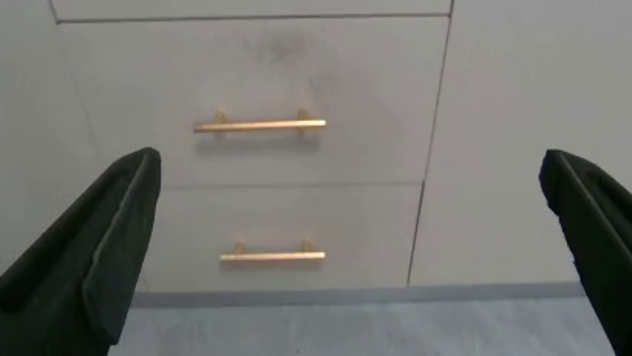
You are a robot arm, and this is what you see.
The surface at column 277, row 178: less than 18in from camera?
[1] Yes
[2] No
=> 2
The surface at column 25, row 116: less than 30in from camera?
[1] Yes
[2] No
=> 1
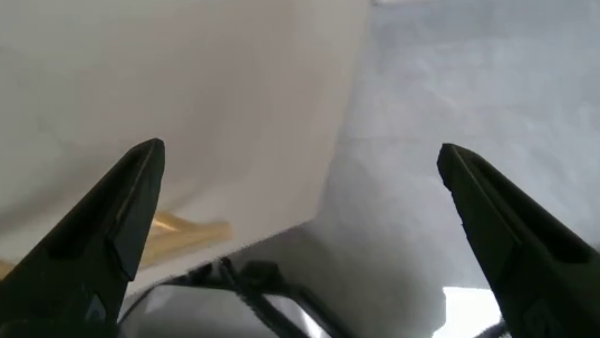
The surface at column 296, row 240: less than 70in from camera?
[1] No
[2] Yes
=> 2
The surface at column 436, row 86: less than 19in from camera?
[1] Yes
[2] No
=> 2
